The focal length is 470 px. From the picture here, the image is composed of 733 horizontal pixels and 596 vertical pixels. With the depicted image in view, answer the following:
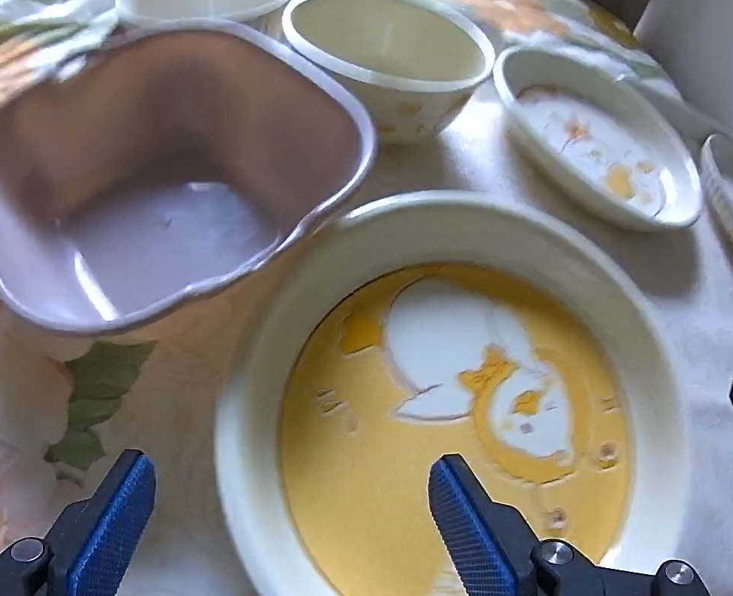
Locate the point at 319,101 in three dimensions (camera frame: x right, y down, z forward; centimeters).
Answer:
(-1.6, -7.7, 16.9)

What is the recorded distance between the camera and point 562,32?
79.2 cm

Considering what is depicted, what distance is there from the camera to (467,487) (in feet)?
0.312

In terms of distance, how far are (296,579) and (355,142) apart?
5.83 inches

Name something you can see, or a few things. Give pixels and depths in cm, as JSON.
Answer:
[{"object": "cream bowl", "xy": [388, 62], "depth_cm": 26.4}, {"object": "yellow plate", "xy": [451, 434], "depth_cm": 15.8}, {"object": "mauve square bowl", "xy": [172, 179], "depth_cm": 20.8}]

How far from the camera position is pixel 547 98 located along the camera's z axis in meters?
0.304

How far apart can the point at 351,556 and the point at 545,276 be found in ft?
0.459

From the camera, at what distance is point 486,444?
0.522 feet

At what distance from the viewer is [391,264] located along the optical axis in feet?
0.610

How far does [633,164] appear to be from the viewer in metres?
0.289

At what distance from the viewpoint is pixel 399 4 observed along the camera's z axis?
0.800 ft

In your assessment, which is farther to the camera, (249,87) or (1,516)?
(249,87)

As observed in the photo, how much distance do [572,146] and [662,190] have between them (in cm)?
8.1

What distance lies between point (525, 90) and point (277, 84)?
0.207 m

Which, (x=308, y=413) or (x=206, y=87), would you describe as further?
(x=206, y=87)

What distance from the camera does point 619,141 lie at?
299 mm

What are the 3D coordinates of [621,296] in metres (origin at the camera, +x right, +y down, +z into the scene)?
(0.115, -0.003, 0.186)
